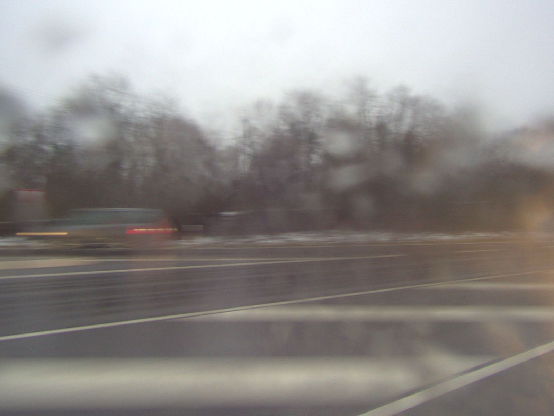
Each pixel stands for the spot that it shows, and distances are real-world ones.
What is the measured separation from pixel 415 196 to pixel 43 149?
2346 centimetres

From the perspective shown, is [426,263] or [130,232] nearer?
[130,232]

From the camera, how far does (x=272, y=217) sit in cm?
2241

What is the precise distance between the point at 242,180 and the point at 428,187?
13.8 meters

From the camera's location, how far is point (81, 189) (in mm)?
20430

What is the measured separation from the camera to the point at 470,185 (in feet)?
89.1

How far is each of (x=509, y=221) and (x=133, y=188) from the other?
2887 cm

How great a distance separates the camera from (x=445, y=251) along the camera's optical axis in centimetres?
2540

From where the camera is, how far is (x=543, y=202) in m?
31.3

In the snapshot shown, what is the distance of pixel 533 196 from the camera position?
30.0 metres

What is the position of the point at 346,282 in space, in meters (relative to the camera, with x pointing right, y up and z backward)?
(4.64, -4.79, -22.88)

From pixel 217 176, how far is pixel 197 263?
1235 centimetres

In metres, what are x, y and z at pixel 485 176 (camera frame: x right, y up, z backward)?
(17.24, 2.47, -28.57)

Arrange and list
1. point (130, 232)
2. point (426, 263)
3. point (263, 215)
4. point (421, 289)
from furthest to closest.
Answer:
point (426, 263), point (263, 215), point (130, 232), point (421, 289)

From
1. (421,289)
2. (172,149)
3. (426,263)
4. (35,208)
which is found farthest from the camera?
(426,263)

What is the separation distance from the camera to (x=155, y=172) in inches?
819

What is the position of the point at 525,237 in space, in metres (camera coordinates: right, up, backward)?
(15.71, -1.81, -21.92)

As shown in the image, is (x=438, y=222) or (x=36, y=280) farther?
(x=438, y=222)

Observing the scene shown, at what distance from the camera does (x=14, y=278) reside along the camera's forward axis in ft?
25.7

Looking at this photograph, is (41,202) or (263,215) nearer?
(41,202)

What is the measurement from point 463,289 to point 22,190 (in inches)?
731

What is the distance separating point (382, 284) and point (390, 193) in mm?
18498

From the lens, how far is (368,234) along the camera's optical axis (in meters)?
22.1
